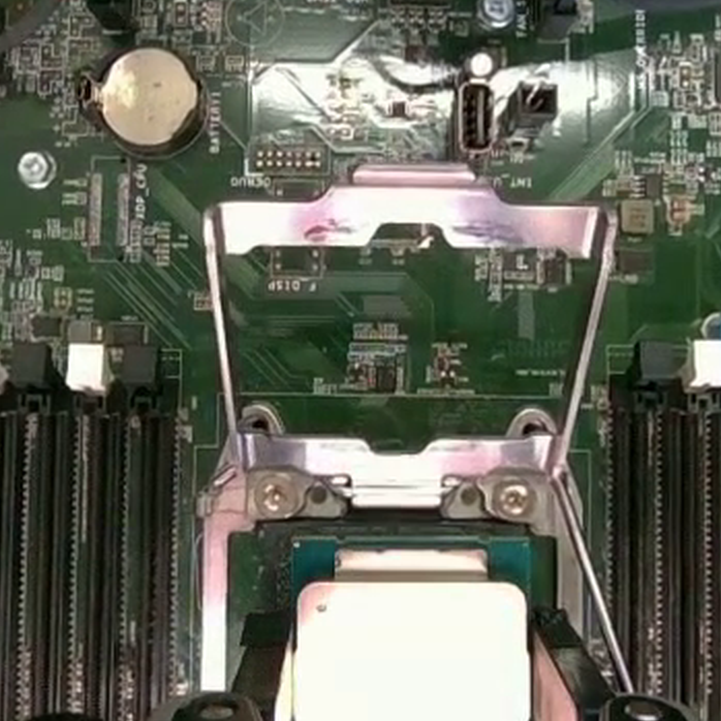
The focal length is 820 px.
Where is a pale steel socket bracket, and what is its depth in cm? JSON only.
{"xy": [277, 476], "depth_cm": 16.1}
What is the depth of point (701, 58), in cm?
17.1
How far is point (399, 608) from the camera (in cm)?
14.6
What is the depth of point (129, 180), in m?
0.17
